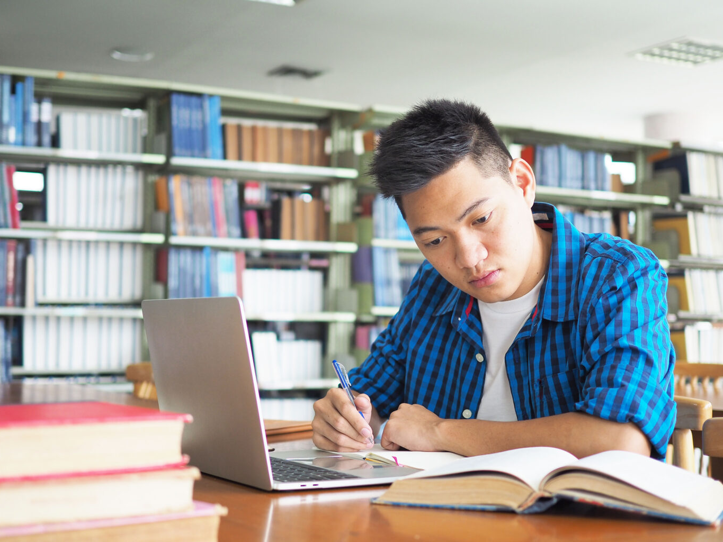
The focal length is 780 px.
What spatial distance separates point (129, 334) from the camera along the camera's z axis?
12.4 feet

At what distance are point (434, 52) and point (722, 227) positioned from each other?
7.44ft

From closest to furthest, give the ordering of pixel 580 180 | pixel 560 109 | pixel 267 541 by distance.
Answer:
1. pixel 267 541
2. pixel 580 180
3. pixel 560 109

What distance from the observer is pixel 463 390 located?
1412 millimetres

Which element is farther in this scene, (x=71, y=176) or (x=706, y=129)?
(x=706, y=129)

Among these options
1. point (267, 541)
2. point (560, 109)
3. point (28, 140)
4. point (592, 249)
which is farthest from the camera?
point (560, 109)

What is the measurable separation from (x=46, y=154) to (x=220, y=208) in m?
0.84

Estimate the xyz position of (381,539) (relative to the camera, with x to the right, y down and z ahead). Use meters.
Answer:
(0.02, 0.23, 0.66)

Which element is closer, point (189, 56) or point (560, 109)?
point (189, 56)

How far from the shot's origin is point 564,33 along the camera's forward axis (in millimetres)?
4775

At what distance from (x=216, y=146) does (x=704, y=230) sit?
10.8ft

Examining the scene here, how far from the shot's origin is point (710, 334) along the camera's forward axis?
516 cm

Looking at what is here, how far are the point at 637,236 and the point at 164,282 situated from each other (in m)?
3.02

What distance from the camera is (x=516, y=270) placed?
1.30m

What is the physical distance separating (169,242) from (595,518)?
10.4 feet

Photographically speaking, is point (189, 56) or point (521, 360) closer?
point (521, 360)

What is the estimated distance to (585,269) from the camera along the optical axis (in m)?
1.25

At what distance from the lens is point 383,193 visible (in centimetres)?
129

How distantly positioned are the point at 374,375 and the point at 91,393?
104cm

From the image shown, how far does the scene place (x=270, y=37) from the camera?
4851mm

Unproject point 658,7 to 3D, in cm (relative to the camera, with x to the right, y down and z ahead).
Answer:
(165, -147, 437)

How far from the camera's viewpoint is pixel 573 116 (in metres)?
6.90

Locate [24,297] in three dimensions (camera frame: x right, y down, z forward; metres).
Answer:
(-1.55, 0.12, 3.56)
